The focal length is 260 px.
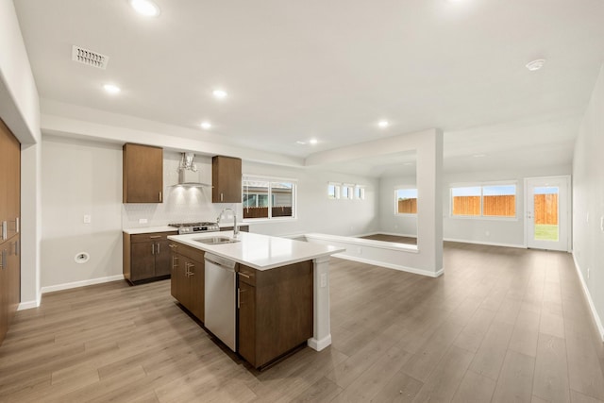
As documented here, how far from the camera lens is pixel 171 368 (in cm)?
206

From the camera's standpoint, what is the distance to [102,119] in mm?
3826

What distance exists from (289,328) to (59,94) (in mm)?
3931

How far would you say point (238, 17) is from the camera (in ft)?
6.13

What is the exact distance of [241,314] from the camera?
6.97ft

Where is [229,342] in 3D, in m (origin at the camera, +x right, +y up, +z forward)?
(-0.62, -1.22, 2.23)

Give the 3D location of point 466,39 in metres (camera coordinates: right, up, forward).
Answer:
(1.31, 1.29, 2.05)

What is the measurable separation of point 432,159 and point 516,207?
5.05 meters

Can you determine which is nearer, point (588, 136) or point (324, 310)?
point (324, 310)

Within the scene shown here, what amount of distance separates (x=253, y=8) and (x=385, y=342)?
298 centimetres

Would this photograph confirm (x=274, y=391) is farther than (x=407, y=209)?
No

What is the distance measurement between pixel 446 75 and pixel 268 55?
1.83 meters

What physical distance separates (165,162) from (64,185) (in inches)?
58.7

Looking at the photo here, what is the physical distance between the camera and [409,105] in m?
3.44

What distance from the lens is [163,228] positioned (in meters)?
4.42

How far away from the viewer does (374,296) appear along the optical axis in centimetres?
361

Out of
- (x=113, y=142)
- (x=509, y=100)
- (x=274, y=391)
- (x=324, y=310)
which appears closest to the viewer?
(x=274, y=391)

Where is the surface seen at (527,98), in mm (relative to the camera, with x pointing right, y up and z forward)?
(2764, 1263, 3164)

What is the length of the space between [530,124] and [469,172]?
4.56 m

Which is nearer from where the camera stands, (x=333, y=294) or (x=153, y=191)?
(x=333, y=294)

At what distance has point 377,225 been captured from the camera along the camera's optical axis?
412 inches

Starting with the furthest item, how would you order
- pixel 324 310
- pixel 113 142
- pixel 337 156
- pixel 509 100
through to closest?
pixel 337 156 > pixel 113 142 > pixel 509 100 > pixel 324 310

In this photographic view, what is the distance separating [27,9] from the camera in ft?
5.87
